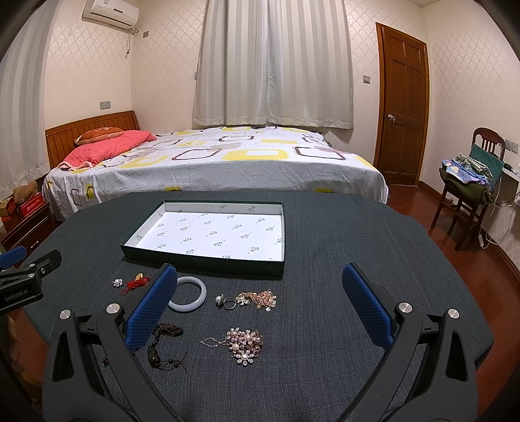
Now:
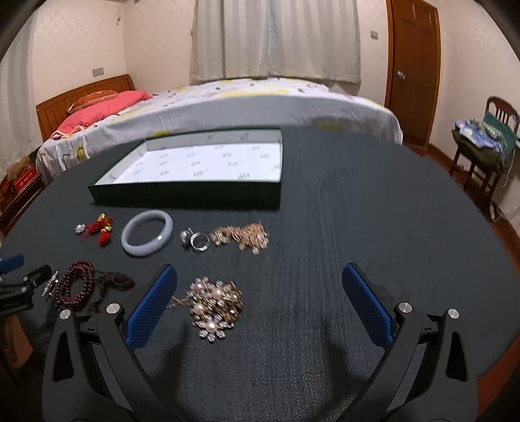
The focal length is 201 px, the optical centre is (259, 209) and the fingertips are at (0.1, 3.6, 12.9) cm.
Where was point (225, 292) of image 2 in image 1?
[252, 336]
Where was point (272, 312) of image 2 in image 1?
[281, 347]
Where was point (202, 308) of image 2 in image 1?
[238, 346]
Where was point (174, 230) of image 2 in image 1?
[207, 293]
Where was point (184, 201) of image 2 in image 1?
[211, 270]
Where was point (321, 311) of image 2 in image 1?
[311, 345]
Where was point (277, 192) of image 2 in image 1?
[281, 268]
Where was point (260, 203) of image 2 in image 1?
[269, 274]
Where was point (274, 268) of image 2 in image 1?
[280, 320]
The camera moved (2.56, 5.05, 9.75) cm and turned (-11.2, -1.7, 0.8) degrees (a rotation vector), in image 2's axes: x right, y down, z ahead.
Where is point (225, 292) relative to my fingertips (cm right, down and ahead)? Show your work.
Same point in image 1: (252, 336)
Lens distortion: significant, but it mostly cancels in the depth
Without the rotation = (252, 336) rotated by (11.2, 1.7, -0.8) degrees = (260, 286)
Disparity in x = 260 - 225 = 35 px
Pixels from centre = 260 - 259 = 1 px
Depth = (focal length × move right - pixels from centre × move ahead) / disparity = (201 × 2.56 - 1 × 9.75) / 35 = (514.56 - 9.75) / 35 = 504.81 / 35 = 14.4 cm
Right of the camera ≈ -2.7 cm
Down from the camera ≈ 6.4 cm
Offset = (right, down, depth) - fingertips = (-2.7, 6.4, 14.4) - (0.1, 3.6, 12.9) = (-2.8, 2.8, 1.5) cm
Between the fingers? no
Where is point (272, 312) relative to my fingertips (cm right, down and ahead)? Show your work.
Same point in image 1: (281, 347)
Lens distortion: too large to triangulate
Depth by eye ≈ 14.0 cm
Right of the camera ≈ 1.0 cm
Down from the camera ≈ 8.0 cm
Offset = (right, down, depth) - fingertips = (1.0, 8.0, 14.0) - (0.1, 3.6, 12.9) = (0.9, 4.4, 1.1) cm
Between the fingers? no
